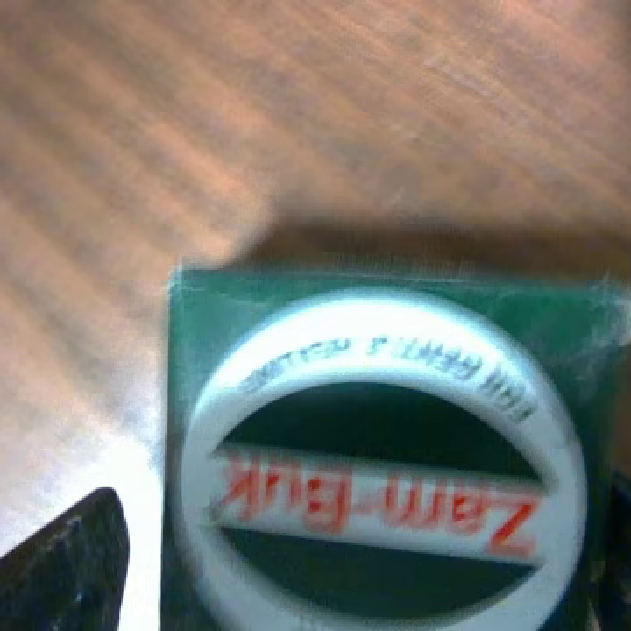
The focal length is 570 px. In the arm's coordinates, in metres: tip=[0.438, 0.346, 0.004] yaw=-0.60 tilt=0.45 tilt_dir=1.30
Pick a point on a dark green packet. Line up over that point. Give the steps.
Dark green packet: pixel (356, 479)
Spot straight below the gripper: (328, 521)
Error right in the image ≈ 0.007 m
Error up in the image ≈ 0.013 m
Image right, in the arm's axes = (cos(yaw), sin(yaw)) = (cos(-0.60), sin(-0.60)) = (0.825, -0.565)
Image up, in the arm's axes = (-sin(yaw), cos(yaw)) = (0.565, 0.825)
Move = error right * image right + error up * image up = 0.007 * (0.825, -0.565) + 0.013 * (0.565, 0.825) = (0.013, 0.007) m
Target = tip + move = (0.438, 0.346) + (0.013, 0.007) = (0.451, 0.353) m
Length of the move = sqrt(0.013^2 + 0.007^2) = 0.015 m
Lined up before the move (within 0.02 m)? 0.015 < 0.02, so yes
